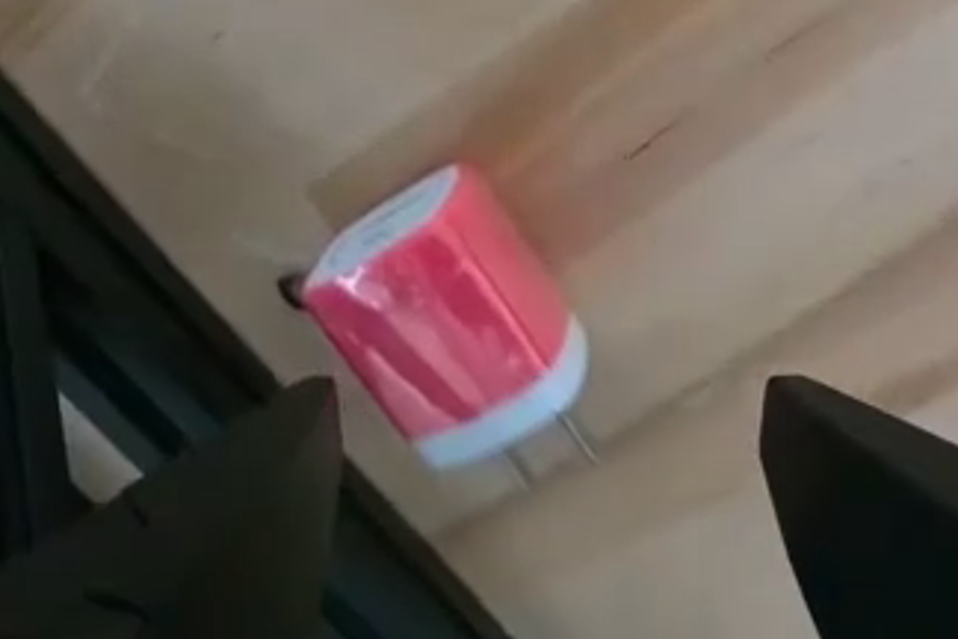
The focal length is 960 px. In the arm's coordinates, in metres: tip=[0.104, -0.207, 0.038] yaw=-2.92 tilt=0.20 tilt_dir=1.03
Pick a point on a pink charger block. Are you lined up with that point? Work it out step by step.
Pink charger block: at (439, 309)
Going straight down, the gripper lands at: (576, 220)
Error right in the image ≈ -0.019 m
Error up in the image ≈ -0.006 m
Image right, in the arm's axes = (cos(yaw), sin(yaw)) = (cos(-2.92), sin(-2.92)) = (-0.976, -0.220)
Image up, in the arm's axes = (-sin(yaw), cos(yaw)) = (0.220, -0.976)
Move = error right · image right + error up · image up = -0.019 · (-0.976, -0.220) + (-0.006) · (0.220, -0.976) = (0.017, 0.010) m
Target = tip + move = (0.104, -0.207) + (0.017, 0.010) = (0.121, -0.197) m
Distance to move = √(0.017² + 0.010²) = 0.01972 m
Lined up (within 0.02 m)? 0.01972 < 0.02, so yes
